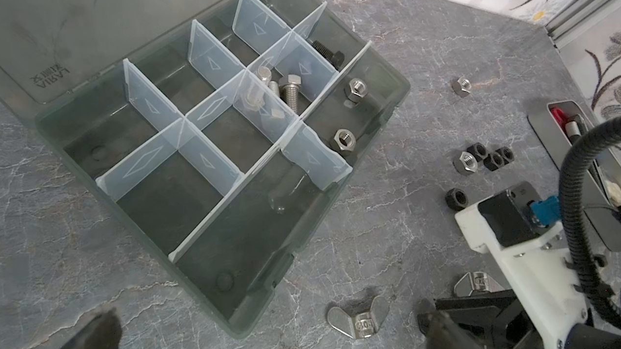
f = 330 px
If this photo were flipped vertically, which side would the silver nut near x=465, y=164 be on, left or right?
right
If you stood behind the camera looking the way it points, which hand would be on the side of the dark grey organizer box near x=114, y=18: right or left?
left
